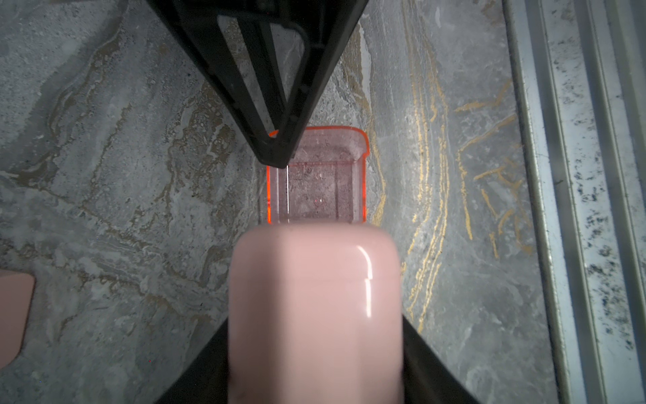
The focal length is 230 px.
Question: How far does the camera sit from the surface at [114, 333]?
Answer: Measured from the camera, the surface at [114, 333] is 143 mm away.

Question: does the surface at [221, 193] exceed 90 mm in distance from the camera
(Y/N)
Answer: Y

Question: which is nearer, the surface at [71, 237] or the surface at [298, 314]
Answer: Out of the surface at [71, 237] and the surface at [298, 314], closest to the camera is the surface at [298, 314].

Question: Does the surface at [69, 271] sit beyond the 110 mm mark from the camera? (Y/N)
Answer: Y

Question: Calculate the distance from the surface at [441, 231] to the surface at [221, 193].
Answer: The 3D distance between the surface at [441, 231] and the surface at [221, 193] comes to 141 mm.

